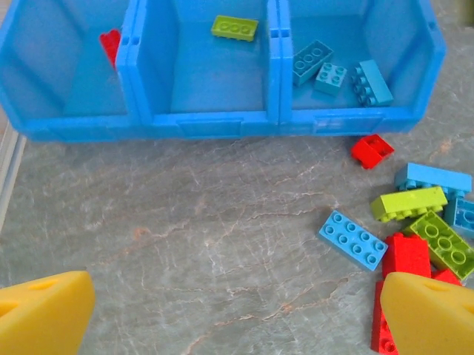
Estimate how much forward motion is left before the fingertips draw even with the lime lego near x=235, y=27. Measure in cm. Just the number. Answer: 41.7
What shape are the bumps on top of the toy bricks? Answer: They are small round studs.
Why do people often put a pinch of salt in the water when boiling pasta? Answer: Salt seasons the pasta as it cooks, so it tastes less bland.
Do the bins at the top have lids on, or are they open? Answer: Open, no lids
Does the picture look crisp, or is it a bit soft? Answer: It looks a bit soft and grainy, with the gripper tips in the foreground blurred.
